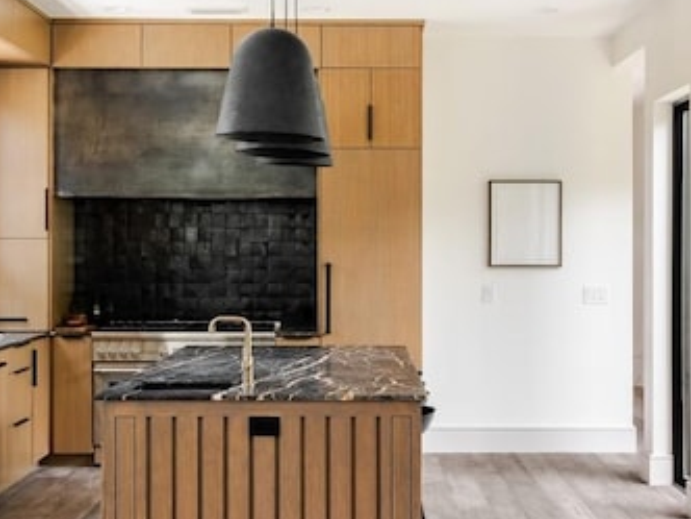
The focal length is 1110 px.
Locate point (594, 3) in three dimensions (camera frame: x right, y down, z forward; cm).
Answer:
(148, -153, 655)

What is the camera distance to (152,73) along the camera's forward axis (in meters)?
7.28

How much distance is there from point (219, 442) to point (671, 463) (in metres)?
3.54

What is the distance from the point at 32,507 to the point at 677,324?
12.5 ft

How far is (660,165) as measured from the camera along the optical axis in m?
6.52

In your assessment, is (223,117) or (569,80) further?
(569,80)

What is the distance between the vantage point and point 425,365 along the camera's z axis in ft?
24.8

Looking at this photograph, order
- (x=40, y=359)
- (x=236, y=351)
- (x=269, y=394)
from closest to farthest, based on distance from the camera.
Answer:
(x=269, y=394) < (x=236, y=351) < (x=40, y=359)

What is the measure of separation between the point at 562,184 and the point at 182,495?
4314 millimetres

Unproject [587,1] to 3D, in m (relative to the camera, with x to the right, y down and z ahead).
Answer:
(1.43, -1.53, 6.50)

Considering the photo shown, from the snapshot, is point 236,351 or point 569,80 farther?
point 569,80

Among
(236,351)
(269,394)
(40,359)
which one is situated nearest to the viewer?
(269,394)

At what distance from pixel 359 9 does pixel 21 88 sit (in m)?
2.24

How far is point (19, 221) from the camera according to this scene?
7.16 meters

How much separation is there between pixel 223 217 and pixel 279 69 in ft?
11.5

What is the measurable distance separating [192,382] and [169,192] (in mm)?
3172

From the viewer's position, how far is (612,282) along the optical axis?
7617 millimetres

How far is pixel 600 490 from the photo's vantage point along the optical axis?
6.44 metres

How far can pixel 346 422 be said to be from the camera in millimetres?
4064

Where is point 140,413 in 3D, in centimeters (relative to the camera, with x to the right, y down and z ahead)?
(-74, 56, 406)

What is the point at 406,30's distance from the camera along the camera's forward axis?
7231mm

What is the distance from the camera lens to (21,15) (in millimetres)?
6632

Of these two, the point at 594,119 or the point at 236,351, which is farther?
the point at 594,119
